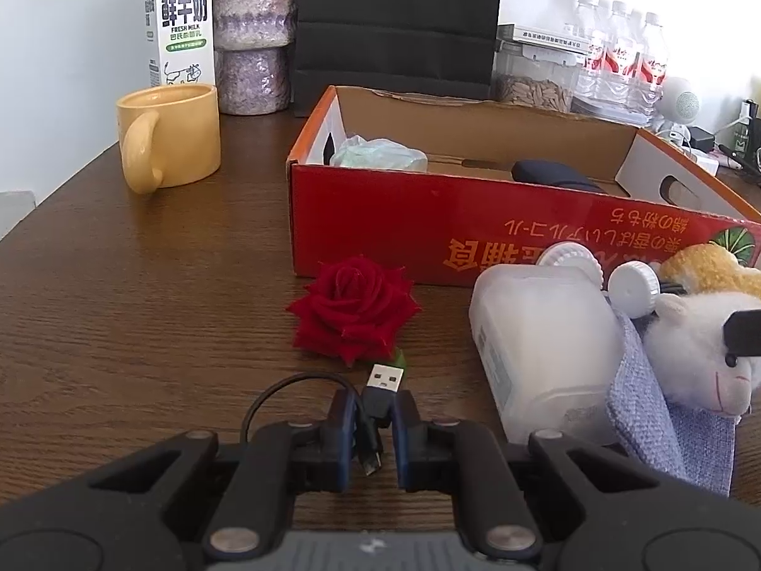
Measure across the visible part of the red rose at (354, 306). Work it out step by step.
True size ≈ 4.7 cm
Endpoints: (336, 356), (371, 260)
Size in the image = √((371 - 336)² + (356 - 260)²) = 102 px
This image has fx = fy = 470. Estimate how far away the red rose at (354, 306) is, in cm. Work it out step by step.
Depth = focal length × true size / size in the image = 470 × 4.7 / 102 = 21.7 cm
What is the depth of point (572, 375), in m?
0.164
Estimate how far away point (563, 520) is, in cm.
6.8
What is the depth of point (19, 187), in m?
0.731
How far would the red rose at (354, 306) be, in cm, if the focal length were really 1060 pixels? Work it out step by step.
Depth = focal length × true size / size in the image = 1060 × 4.7 / 102 = 48.8 cm
